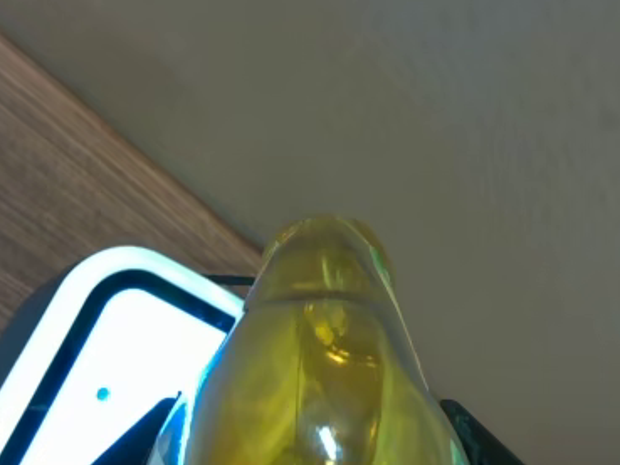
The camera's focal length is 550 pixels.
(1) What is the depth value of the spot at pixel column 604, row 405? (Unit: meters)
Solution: Around 0.366 meters.
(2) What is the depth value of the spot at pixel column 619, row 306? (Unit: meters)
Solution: Around 0.292 meters.
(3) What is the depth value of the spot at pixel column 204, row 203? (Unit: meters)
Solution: Around 0.322 meters.
